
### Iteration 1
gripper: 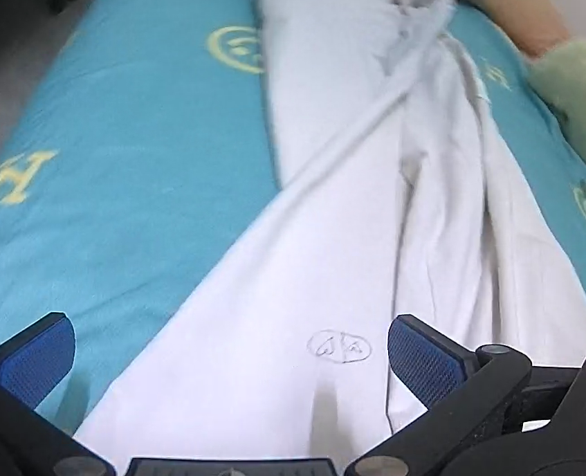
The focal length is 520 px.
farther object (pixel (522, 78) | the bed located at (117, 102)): pixel (522, 78)
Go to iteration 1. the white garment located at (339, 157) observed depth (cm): 34

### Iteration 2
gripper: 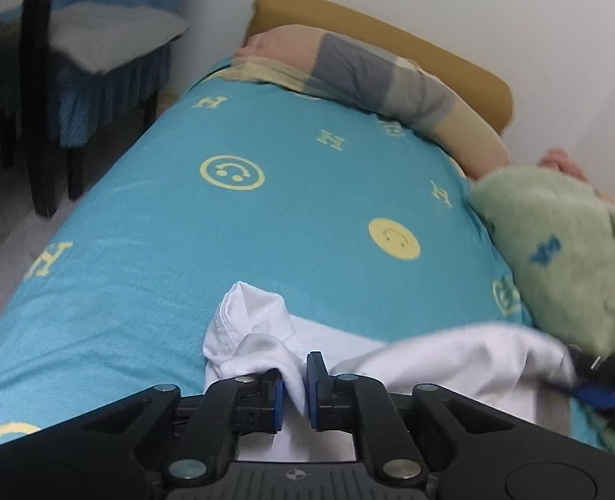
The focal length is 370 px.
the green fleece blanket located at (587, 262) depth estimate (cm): 40
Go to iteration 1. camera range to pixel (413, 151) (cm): 37
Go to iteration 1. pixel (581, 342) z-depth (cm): 31
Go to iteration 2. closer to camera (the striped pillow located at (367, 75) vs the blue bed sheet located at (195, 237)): blue bed sheet
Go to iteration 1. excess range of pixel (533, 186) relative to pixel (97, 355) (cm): 23
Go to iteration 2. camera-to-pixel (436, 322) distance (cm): 35
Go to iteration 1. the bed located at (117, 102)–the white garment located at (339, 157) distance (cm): 15
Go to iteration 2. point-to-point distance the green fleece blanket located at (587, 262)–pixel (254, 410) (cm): 51
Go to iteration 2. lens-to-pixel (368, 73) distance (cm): 66
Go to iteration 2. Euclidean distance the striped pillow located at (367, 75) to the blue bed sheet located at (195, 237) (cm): 54
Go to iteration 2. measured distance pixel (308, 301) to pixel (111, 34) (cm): 73
